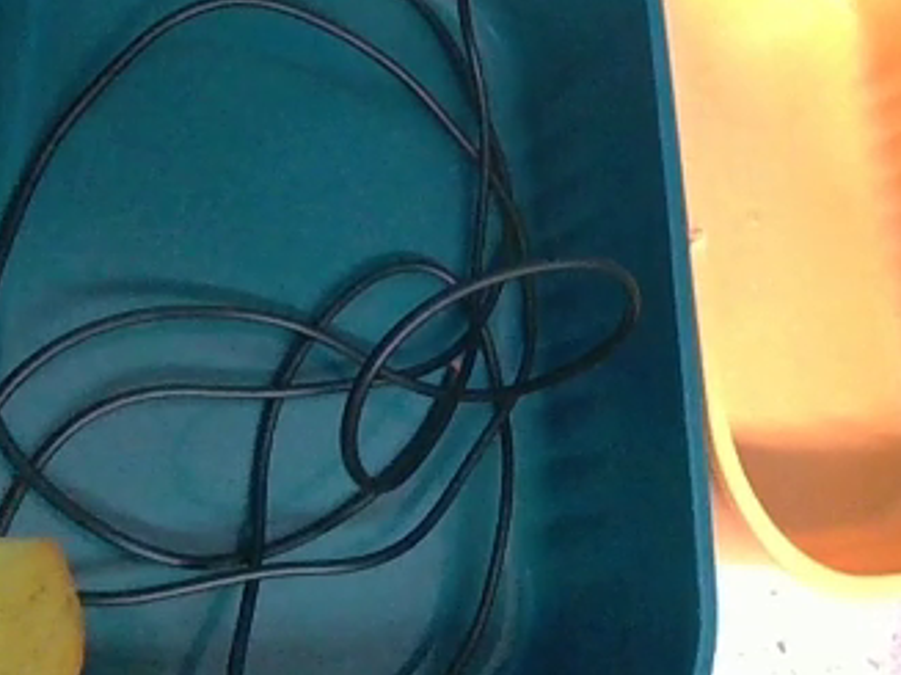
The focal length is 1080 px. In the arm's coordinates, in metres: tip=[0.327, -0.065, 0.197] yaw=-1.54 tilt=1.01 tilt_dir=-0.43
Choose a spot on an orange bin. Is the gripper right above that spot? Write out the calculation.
Orange bin: at (896, 365)
Spot straight below the gripper: (130, 623)
Error right in the image ≈ 0.250 m
Error up in the image ≈ 0.093 m
Image right, in the arm's axes = (cos(yaw), sin(yaw)) = (cos(-1.54), sin(-1.54)) = (0.031, -1.000)
Image up, in the arm's axes = (-sin(yaw), cos(yaw)) = (1.000, 0.031)
Move = error right · image right + error up · image up = 0.250 · (0.031, -1.000) + 0.093 · (1.000, 0.031) = (0.101, -0.247) m
Target = tip + move = (0.327, -0.065) + (0.101, -0.247) = (0.428, -0.312) m
Distance to move = √(0.101² + (-0.247)²) = 0.267 m
Lined up (within 0.02 m)? 0.267 ≥ 0.02, so no
